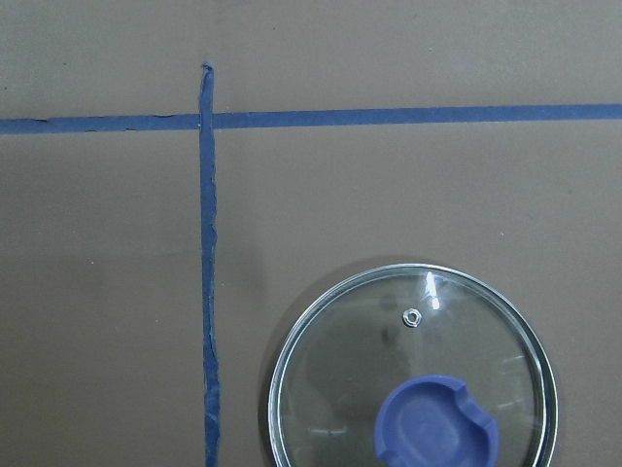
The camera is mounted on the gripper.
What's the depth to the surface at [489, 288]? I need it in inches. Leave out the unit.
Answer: 11.0
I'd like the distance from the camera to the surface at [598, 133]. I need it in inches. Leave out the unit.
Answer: 11.4
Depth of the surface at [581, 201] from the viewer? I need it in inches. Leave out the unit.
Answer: 11.3
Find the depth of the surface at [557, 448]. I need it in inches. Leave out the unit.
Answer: 10.9
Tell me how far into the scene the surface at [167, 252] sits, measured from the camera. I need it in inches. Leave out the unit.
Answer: 10.9
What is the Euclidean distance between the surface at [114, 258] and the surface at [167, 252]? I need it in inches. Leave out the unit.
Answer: 1.3
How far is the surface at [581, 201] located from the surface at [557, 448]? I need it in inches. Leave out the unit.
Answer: 6.1
